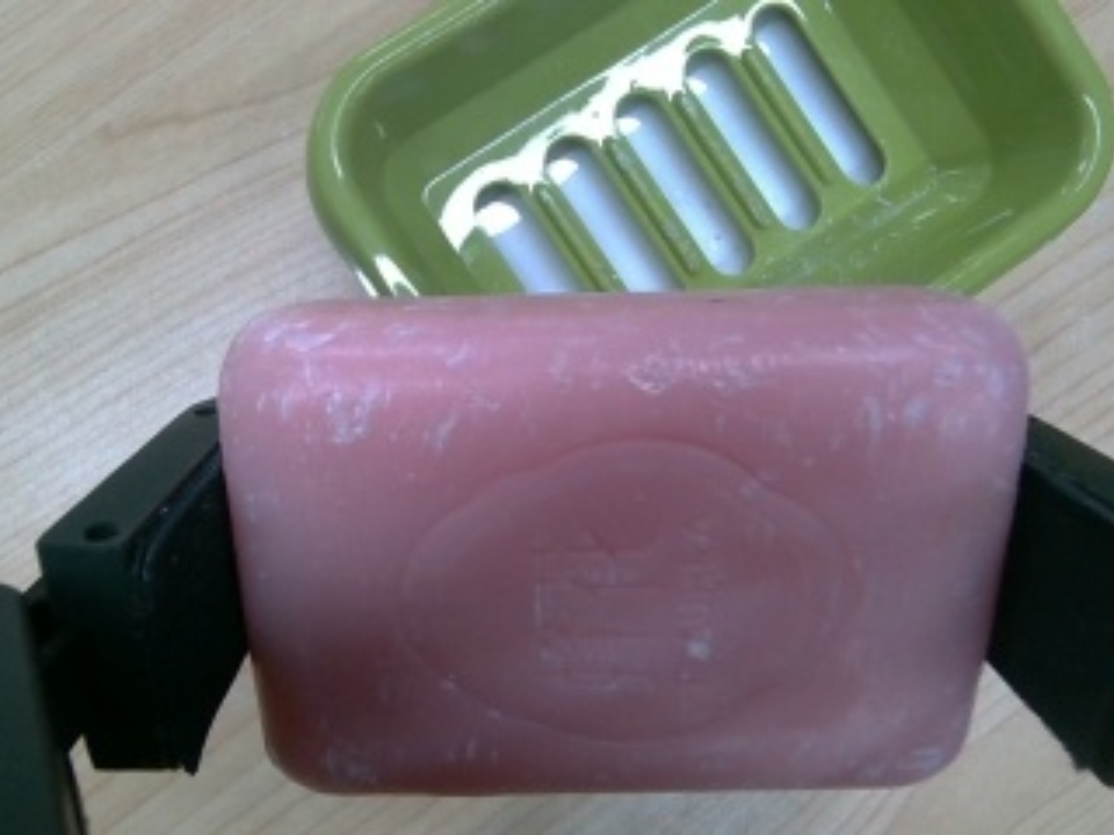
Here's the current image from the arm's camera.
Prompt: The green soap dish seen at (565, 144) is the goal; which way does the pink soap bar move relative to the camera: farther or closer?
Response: Farther

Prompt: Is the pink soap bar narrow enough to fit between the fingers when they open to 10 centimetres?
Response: Yes

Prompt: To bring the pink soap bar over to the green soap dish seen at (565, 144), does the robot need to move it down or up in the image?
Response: Up

